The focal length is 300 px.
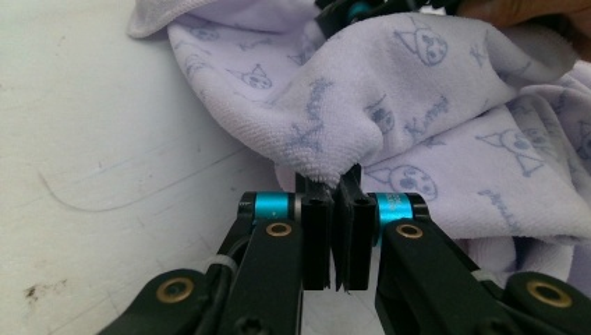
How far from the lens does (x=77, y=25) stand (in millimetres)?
206

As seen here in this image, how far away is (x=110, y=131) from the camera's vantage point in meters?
0.159

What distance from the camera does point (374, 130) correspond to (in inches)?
3.92

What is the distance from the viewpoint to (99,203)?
0.443ft

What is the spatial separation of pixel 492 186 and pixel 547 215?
1.8 centimetres

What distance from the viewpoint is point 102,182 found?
0.141m

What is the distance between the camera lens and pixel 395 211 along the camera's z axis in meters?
0.080

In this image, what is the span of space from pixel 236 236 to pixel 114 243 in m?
0.081

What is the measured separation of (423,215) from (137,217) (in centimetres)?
11.8

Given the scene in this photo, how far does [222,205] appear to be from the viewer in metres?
0.145

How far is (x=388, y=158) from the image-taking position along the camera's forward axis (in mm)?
128

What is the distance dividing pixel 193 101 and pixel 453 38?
0.462 feet

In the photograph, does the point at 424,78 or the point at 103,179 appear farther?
the point at 103,179

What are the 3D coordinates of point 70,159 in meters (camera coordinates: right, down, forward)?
(-0.109, -0.004, 0.145)

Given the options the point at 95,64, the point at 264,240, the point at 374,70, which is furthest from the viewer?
the point at 95,64

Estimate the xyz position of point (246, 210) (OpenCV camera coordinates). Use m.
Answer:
(-0.014, 0.012, 0.082)

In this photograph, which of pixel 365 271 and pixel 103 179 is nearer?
pixel 365 271
